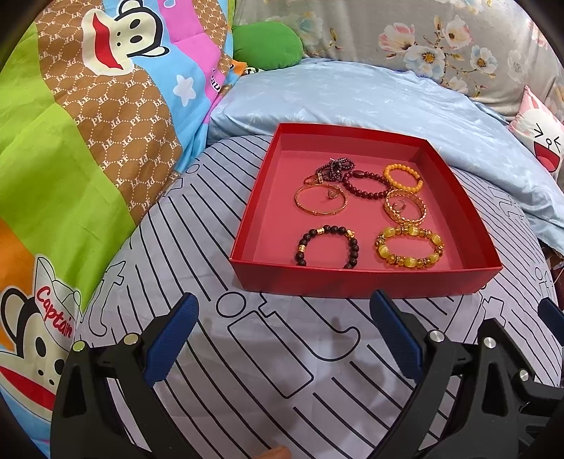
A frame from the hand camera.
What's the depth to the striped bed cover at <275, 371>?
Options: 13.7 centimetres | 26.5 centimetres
13.7 centimetres
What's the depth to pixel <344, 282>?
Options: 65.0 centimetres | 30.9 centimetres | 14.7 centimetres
14.7 centimetres
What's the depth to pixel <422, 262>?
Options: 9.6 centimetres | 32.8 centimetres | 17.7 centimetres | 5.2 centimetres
17.7 centimetres
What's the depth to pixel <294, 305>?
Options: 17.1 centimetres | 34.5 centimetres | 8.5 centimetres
17.1 centimetres
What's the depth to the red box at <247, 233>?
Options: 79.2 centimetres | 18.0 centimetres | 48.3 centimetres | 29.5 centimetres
18.0 centimetres
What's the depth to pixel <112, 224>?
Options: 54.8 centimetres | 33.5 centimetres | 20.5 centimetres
20.5 centimetres
